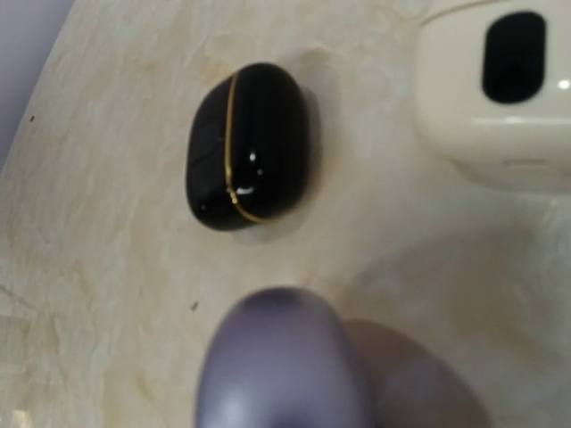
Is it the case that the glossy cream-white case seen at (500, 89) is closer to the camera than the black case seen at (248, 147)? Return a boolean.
True
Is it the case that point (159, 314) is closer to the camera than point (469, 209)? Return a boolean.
False
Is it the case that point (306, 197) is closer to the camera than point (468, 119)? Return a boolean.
False
